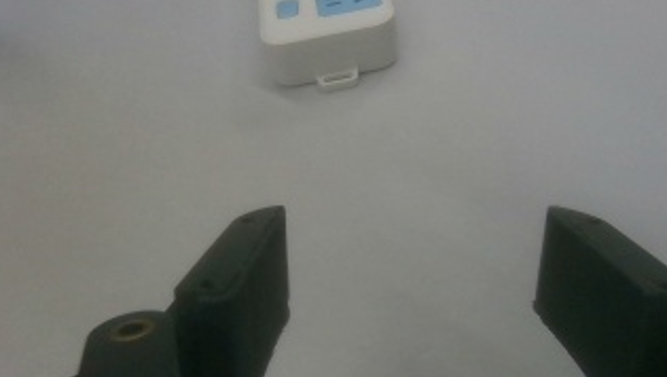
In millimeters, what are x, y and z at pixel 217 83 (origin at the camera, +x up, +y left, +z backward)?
(60, 66, -273)

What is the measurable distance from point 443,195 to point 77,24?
294mm

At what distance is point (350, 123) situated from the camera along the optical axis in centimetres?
23.4

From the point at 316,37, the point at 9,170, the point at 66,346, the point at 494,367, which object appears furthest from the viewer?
the point at 9,170

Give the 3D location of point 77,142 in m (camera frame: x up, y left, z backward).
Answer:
(0.024, 0.137, -0.261)

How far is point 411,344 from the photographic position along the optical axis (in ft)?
0.523

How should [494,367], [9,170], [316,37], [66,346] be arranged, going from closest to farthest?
1. [494,367]
2. [66,346]
3. [316,37]
4. [9,170]

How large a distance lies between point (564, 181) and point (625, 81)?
3.00 inches

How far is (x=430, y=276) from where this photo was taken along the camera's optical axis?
17.5cm

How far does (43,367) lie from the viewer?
0.591 ft

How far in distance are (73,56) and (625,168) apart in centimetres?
33.0

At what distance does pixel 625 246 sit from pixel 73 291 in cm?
20.5

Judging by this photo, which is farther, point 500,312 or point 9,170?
point 9,170

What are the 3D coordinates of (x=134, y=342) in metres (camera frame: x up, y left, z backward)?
(-0.022, 0.028, -0.066)

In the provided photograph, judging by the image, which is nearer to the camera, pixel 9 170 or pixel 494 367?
pixel 494 367

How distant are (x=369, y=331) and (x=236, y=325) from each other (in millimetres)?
105

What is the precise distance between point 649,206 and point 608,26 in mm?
126

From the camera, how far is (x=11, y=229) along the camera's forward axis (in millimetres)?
228

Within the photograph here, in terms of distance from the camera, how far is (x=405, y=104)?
23.7 cm

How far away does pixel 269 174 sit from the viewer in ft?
0.729

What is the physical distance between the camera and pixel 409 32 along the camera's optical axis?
0.275 m

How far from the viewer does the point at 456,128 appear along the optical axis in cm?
22.1

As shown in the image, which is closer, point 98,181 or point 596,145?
point 596,145
